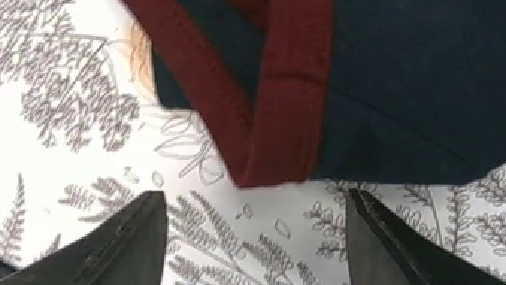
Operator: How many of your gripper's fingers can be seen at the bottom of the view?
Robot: Two of your gripper's fingers can be seen.
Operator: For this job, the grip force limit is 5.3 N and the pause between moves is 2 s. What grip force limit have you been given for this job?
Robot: 5.3 N
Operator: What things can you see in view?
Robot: There is a dark cloth with a red border, a white surface with a leafy print, and black gripper fingers.
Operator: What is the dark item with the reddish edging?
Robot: A piece of folded fabric
